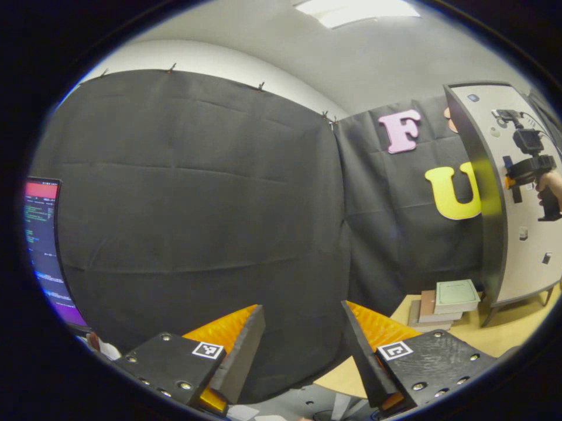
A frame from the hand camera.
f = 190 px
Prompt: How far apart are the spot at (403, 296) and the spot at (268, 335) in real space, point to point?
A. 787mm B. 239mm C. 529mm D. 356mm
Response: A. 787mm

Prompt: Which of the spot at (268, 335) and the spot at (311, 330) is at the greater distance from the camera?
A. the spot at (311, 330) B. the spot at (268, 335)
Response: A. the spot at (311, 330)

Prompt: How far is the spot at (173, 219) located from the spot at (215, 196)?
A. 1613mm B. 381mm C. 185mm D. 784mm
Response: C. 185mm

